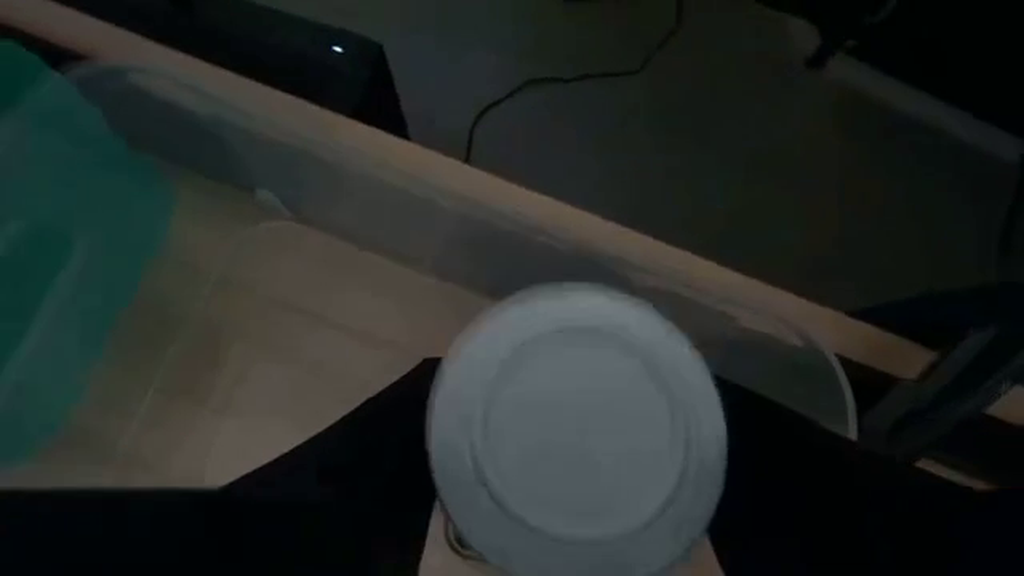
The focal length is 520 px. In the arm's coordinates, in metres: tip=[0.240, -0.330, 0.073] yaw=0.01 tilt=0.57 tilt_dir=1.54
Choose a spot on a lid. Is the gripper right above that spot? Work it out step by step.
Lid: at (578, 421)
Where the gripper would land: (565, 379)
Gap right in the picture ≈ -0.003 m
Gap up in the picture ≈ -0.007 m
Picture right, in the arm's axes = (cos(yaw), sin(yaw)) = (cos(0.01), sin(0.01)) = (1.000, 0.010)
Picture up, in the arm's axes = (-sin(yaw), cos(yaw)) = (-0.010, 1.000)
Move = gap right × picture right + gap up × picture up = -0.003 × (1.000, 0.010) + (-0.007) × (-0.010, 1.000) = (-0.003, -0.007) m
New position = tip + move = (0.240, -0.330) + (-0.003, -0.007) = (0.237, -0.337) m
Distance to move = √((-0.003)² + (-0.007)²) = 0.008 m
Lined up (within 0.02 m)? 0.008 < 0.02, so yes
